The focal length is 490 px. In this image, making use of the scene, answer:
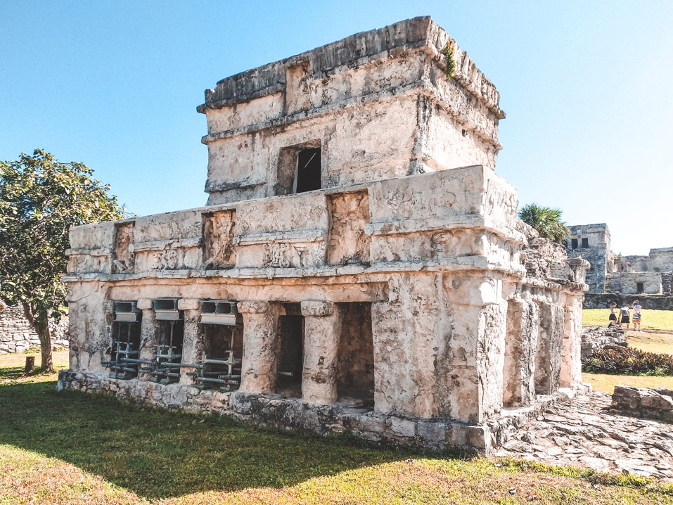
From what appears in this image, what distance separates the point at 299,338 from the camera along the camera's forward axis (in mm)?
8296

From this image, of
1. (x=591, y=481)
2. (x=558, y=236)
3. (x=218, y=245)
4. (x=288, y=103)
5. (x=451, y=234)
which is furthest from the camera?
(x=558, y=236)

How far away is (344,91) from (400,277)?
3.93m

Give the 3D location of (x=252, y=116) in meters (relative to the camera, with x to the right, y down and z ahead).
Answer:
(-1.58, -2.56, 9.16)

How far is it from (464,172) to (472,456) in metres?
2.94

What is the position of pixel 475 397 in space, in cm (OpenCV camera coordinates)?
(144, 150, 502)

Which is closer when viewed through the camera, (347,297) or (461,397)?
(461,397)

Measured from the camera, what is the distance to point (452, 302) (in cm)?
523

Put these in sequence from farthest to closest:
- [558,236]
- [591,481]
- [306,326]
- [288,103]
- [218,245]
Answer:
[558,236] → [288,103] → [218,245] → [306,326] → [591,481]

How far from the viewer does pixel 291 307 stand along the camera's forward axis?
290 inches

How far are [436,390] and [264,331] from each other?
99.5 inches

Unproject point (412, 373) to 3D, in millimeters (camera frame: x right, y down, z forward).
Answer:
(837, 1329, 5364)

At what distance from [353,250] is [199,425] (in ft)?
10.1

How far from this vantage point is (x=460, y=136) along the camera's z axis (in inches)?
328

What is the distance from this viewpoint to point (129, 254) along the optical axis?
27.6ft

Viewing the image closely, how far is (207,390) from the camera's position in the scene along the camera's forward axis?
276 inches

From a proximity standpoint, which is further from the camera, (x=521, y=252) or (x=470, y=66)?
(x=470, y=66)

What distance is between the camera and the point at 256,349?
21.6ft

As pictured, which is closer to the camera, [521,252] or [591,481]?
[591,481]

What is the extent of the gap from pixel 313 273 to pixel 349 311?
5.98 ft

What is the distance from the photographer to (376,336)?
18.5 feet

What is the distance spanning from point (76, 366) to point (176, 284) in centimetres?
295

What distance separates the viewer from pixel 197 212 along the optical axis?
24.7 ft
